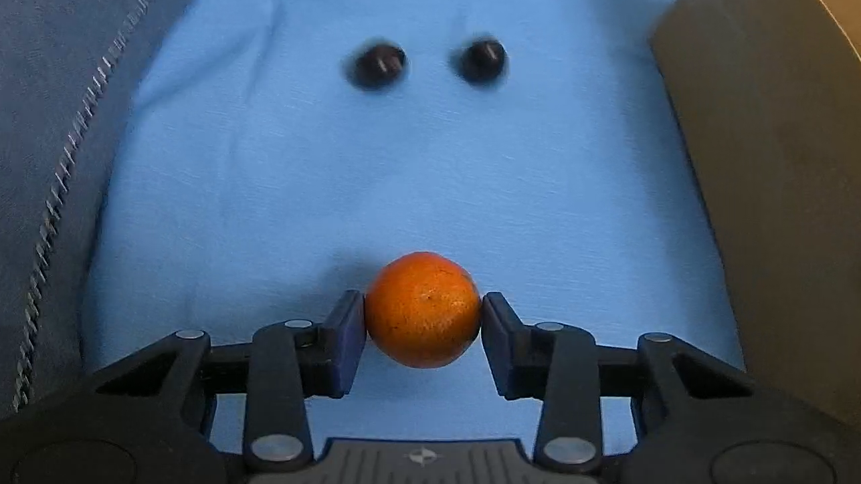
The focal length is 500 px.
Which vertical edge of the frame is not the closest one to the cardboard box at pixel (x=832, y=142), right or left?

Left

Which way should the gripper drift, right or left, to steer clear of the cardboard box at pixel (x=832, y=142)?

Left

